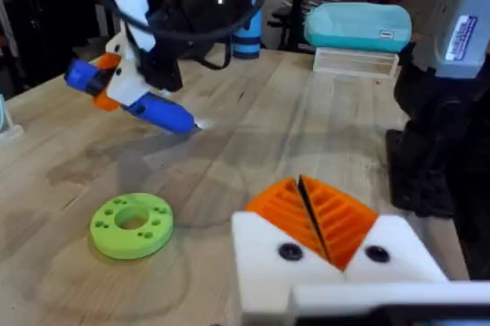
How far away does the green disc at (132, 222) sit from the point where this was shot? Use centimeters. 38.0 cm.
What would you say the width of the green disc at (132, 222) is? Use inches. 3.5 in.
